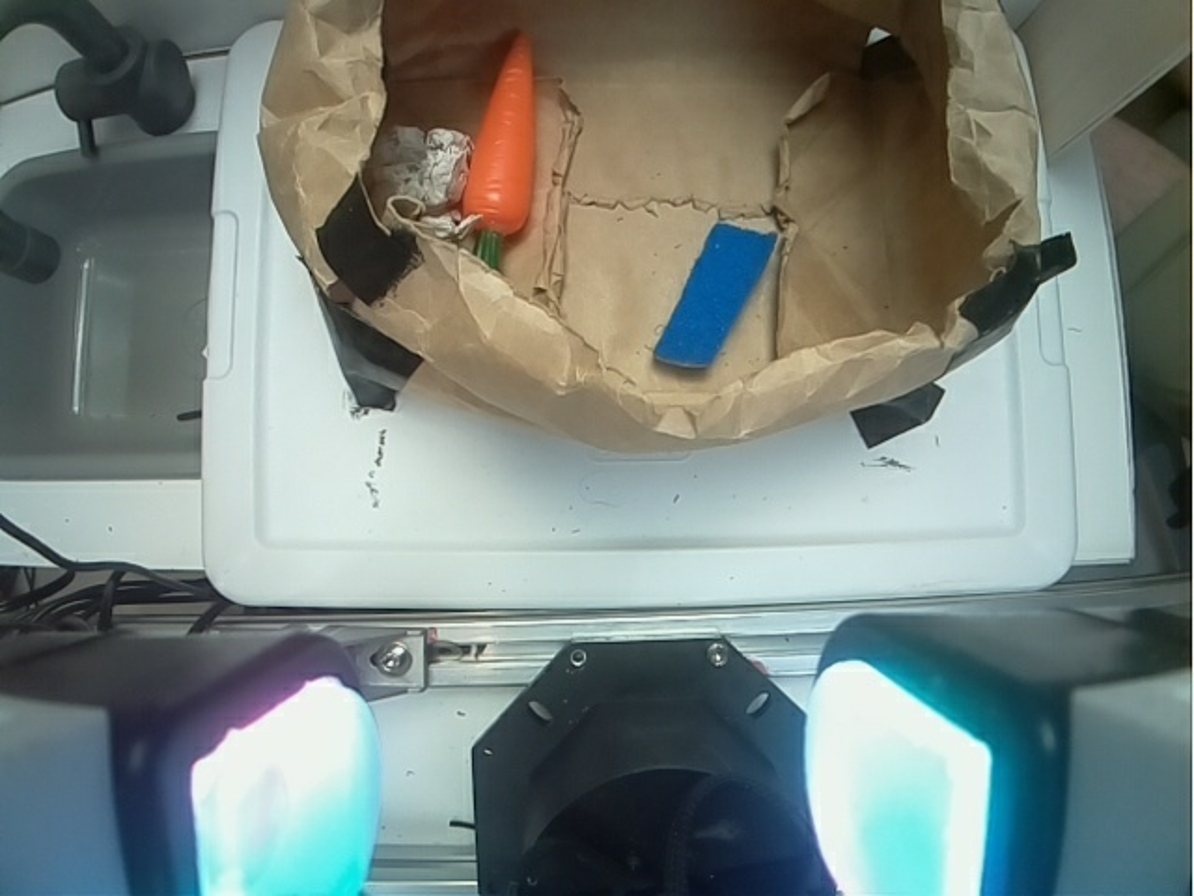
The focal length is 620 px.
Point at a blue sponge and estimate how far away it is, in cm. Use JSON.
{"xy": [717, 295], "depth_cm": 27.4}
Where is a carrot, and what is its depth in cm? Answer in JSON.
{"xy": [500, 135], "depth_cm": 27.1}
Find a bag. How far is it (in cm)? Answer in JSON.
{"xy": [336, 131], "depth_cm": 18.1}
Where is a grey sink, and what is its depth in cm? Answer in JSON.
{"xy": [96, 318], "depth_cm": 36.0}
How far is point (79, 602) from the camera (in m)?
0.295
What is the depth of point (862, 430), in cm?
28.1
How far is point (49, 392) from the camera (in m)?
0.349
